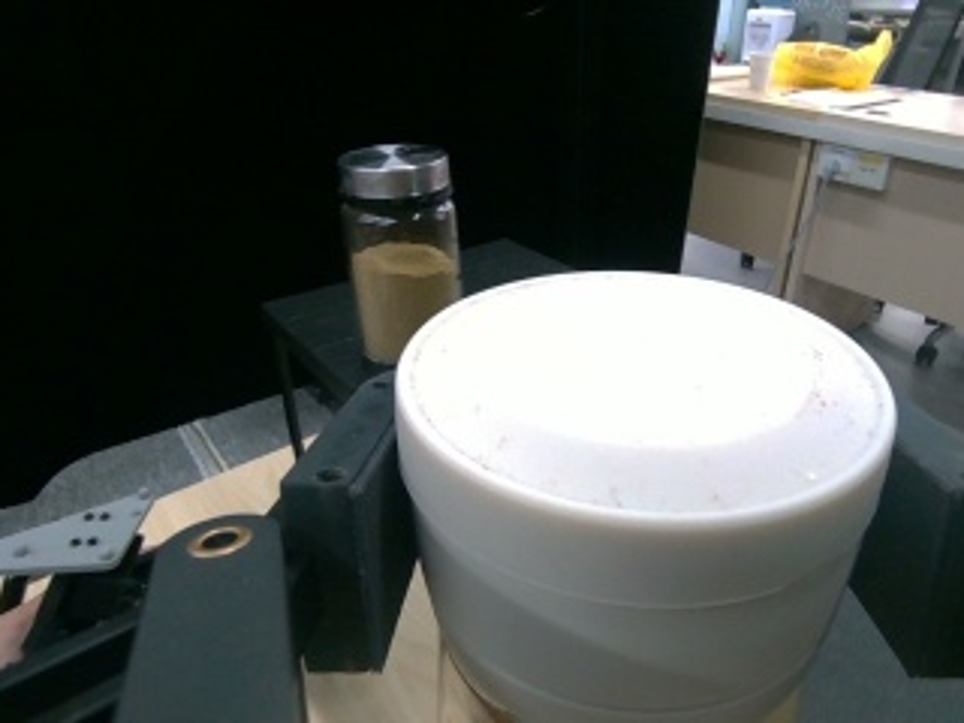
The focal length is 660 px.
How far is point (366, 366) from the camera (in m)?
0.35
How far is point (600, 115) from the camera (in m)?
1.44
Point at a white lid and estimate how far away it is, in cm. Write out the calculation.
Position in the image: (631, 393)
Opposite edges: (411, 393), (890, 393)
Size in pixels = 890 − 411 = 479 px
Real size ≈ 5.4 cm
Depth = focal length × real size ÷ size in pixels = 660 × 5.4 ÷ 479 = 7.4 cm
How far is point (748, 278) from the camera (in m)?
2.48
